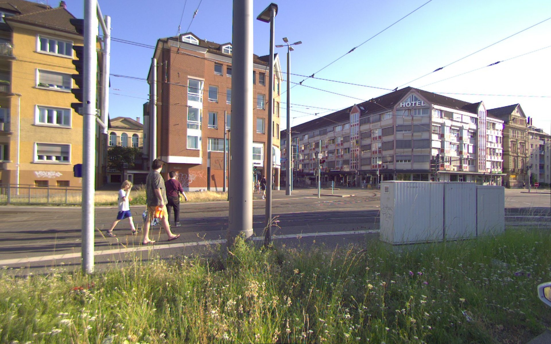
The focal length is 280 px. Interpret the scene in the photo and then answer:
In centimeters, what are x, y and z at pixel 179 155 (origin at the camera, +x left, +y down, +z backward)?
(1140, -210, -3298)

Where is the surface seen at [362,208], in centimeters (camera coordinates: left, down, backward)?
(-397, 157, -1328)

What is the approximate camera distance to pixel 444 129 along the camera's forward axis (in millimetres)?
58956

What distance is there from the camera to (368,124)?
64.9m

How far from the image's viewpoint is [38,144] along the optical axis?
26305 millimetres

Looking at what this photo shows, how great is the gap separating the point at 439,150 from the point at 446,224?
61532mm

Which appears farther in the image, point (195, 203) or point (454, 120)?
point (454, 120)

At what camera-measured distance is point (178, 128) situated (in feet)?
108

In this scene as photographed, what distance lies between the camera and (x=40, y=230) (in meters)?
7.35

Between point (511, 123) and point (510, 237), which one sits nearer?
point (510, 237)

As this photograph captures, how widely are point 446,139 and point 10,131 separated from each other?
2705 inches

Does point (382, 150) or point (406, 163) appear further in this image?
point (382, 150)

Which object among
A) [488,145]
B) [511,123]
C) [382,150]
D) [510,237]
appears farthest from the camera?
[511,123]

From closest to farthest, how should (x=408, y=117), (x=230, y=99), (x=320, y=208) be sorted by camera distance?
(x=230, y=99) → (x=320, y=208) → (x=408, y=117)

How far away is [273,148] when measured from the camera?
41009mm

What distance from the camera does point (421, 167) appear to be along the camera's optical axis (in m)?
56.7

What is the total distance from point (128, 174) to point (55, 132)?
45.2ft

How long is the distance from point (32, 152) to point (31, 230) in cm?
2514

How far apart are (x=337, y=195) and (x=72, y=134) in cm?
2577

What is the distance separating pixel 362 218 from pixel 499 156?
85339 millimetres

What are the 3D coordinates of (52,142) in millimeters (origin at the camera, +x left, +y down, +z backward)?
(21373, -2936, -26867)

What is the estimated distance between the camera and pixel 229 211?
4.42 metres

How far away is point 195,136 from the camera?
115ft
